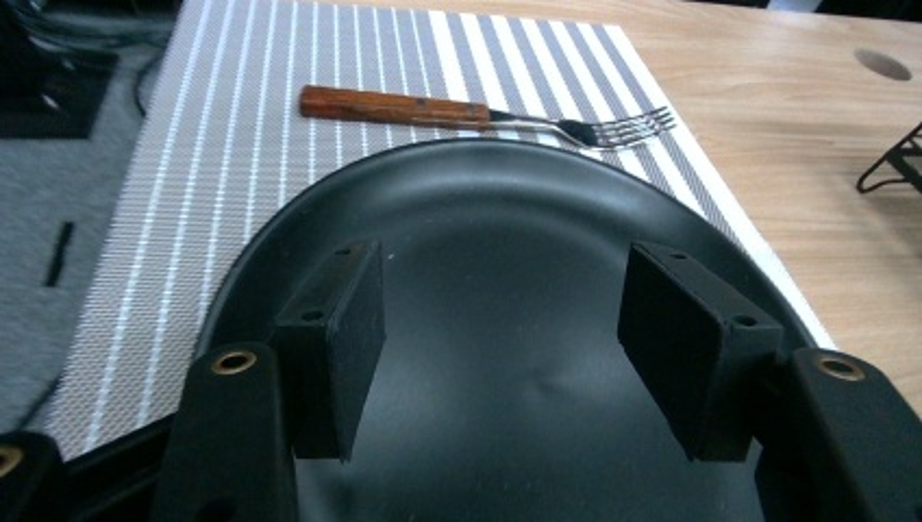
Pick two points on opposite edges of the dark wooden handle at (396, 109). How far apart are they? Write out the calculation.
Physical span: about 9.8 cm
Endpoints: (300, 100), (488, 119)
Span in pixels = sqrt((488 - 300)^2 + (119 - 100)^2) = 189 px
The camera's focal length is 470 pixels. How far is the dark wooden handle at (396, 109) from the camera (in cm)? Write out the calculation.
Distance = focal length * physical span / span in pixels = 470 * 9.8 / 189 = 24.4 cm
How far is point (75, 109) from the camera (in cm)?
102.8
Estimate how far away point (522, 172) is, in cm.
21.8
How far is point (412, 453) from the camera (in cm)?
14.9
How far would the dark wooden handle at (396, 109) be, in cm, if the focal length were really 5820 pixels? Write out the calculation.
Distance = focal length * physical span / span in pixels = 5820 * 9.8 / 189 = 301.8 cm
